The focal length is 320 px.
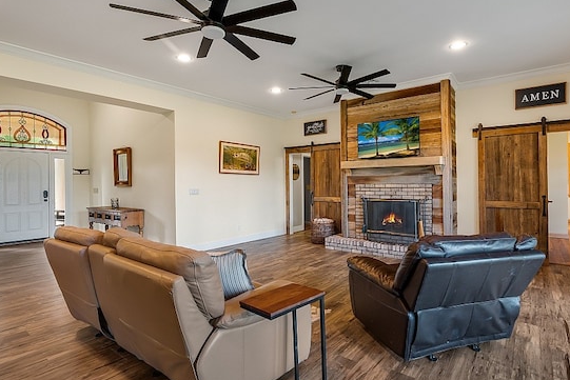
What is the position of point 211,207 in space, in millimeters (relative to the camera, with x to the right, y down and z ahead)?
(-1435, 342, 6315)

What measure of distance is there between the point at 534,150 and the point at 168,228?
623 centimetres

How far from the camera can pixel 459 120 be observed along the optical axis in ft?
17.7

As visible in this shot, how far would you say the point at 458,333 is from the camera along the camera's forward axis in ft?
7.73

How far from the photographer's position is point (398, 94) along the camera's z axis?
5.49 m

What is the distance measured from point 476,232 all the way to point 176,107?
18.5 ft

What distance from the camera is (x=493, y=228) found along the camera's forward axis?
516 centimetres

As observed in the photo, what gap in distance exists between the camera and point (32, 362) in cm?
248

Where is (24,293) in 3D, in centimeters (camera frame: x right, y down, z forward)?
(-313, 124, 401)

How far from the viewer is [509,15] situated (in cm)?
310

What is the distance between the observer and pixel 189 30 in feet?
9.36

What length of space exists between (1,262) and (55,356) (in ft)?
13.9

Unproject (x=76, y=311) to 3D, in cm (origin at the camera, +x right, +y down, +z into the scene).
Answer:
(-179, 104, 285)

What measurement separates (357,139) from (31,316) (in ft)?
17.0

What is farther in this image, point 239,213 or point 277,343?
point 239,213

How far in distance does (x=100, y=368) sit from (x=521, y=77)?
252 inches

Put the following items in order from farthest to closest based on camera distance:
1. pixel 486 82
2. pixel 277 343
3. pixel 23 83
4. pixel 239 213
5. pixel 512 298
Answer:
pixel 239 213, pixel 486 82, pixel 23 83, pixel 512 298, pixel 277 343

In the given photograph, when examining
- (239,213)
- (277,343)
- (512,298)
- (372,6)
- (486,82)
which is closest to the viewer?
(277,343)

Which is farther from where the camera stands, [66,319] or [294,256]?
[294,256]

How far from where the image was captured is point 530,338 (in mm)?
2599

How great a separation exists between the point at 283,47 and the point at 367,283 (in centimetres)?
296

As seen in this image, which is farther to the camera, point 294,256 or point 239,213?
point 239,213

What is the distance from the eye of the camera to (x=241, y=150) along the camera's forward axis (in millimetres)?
6899
